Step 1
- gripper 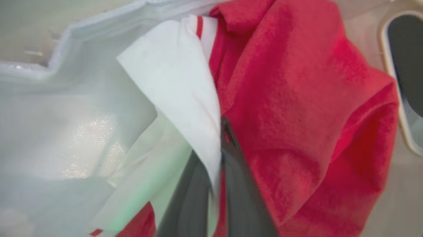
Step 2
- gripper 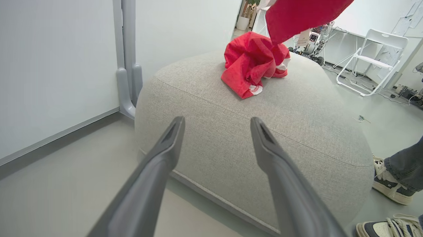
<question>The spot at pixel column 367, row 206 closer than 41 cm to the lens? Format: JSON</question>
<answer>{"answer": false}</answer>
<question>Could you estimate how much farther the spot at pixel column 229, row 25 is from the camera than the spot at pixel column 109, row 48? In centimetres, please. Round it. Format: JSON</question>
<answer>{"answer_cm": 71}</answer>
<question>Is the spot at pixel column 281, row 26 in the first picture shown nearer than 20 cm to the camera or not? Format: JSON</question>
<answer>{"answer": true}</answer>
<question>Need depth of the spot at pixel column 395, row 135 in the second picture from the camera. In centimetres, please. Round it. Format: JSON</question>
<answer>{"answer_cm": 131}</answer>
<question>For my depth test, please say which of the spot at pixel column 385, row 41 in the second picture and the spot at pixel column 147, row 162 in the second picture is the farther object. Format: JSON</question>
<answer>{"answer": "spot at pixel column 385, row 41 in the second picture"}</answer>
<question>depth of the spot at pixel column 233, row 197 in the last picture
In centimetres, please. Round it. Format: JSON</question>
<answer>{"answer_cm": 37}</answer>
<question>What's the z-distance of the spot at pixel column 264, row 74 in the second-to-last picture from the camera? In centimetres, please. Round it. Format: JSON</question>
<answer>{"answer_cm": 9}</answer>
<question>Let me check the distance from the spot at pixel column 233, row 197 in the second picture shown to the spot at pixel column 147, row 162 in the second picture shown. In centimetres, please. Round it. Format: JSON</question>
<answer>{"answer_cm": 35}</answer>
